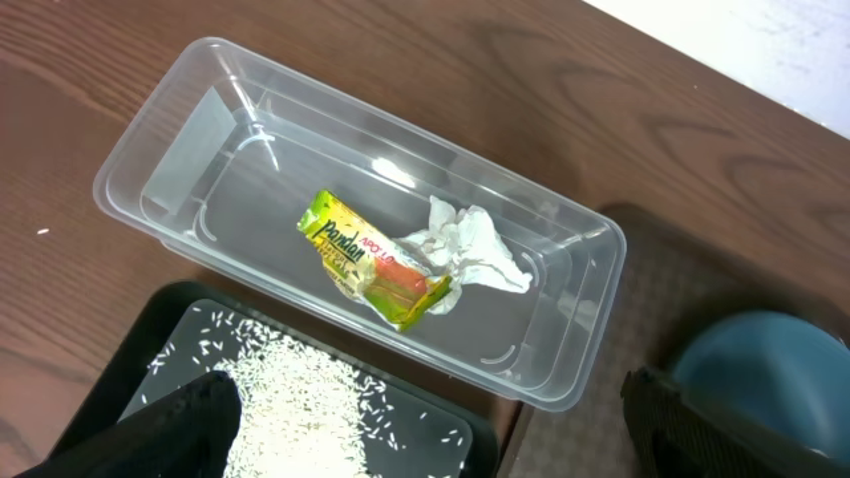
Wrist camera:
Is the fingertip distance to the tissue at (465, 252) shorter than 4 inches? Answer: no
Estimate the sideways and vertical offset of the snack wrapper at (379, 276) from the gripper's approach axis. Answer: left 3.8 centimeters; down 10.1 centimeters
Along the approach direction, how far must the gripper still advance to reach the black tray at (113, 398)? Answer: 15.0 centimeters
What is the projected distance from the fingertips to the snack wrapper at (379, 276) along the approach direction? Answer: 21.8 centimeters
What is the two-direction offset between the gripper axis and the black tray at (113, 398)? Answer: left 22.2 centimeters; down 16.2 centimeters
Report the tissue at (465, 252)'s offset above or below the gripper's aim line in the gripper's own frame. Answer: down 8.7 centimeters
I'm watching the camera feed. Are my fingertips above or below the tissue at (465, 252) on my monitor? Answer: below
